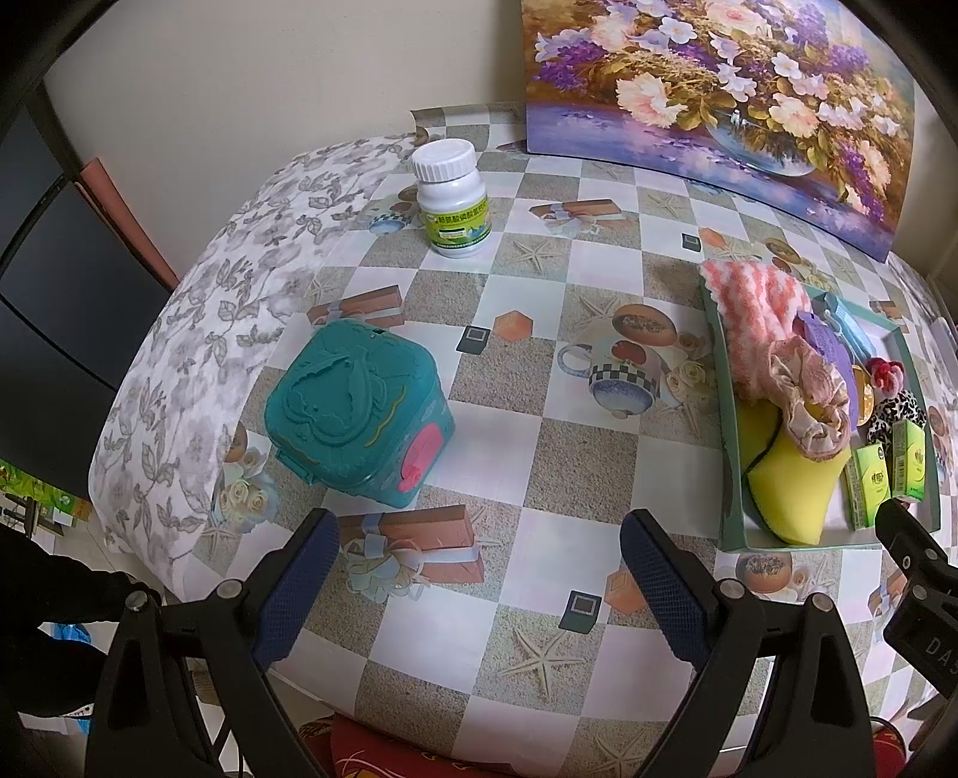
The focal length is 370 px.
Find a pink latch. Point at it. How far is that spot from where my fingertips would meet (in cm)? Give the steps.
Where the fingertips would meet: at (476, 506), depth ~ 13.1 cm
Pink latch: at (421, 458), depth ~ 20.9 cm
Ahead = object depth - fingertip depth = 20.9 - 13.1 = 7.8 cm
Right of the fingertips ~ -3.2 cm
Down from the fingertips ~ -0.8 cm
Total distance = sqrt(ahead**2 + right**2 + down**2) = sqrt(7.8**2 + (-3.2)**2 + (-0.8)**2) = 8.5 cm
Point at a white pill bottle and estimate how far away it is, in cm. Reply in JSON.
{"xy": [452, 198], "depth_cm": 25.5}
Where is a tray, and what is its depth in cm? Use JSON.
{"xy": [734, 479], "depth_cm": 18.0}
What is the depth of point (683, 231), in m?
0.301
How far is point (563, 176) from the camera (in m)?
0.360
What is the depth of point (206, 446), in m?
0.273
